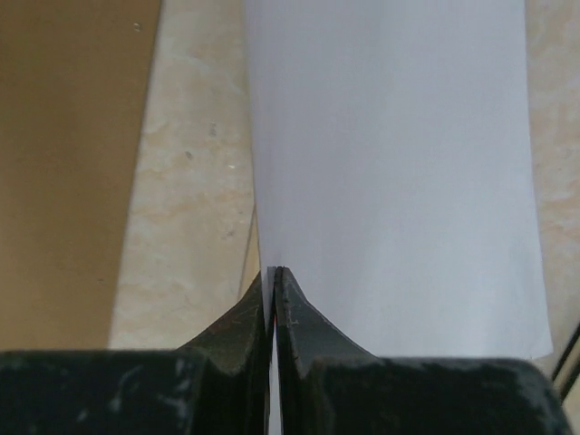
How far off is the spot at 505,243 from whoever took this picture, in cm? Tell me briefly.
Depth: 31.8 cm.
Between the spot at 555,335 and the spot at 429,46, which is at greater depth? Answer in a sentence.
The spot at 555,335 is further away.
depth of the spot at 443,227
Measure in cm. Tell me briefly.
Around 30.2 cm.
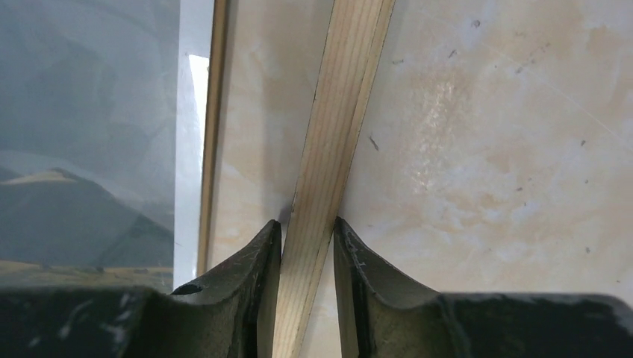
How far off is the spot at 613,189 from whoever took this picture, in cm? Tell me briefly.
Depth: 13.5 cm.
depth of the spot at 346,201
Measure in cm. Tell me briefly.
Around 14.5 cm.
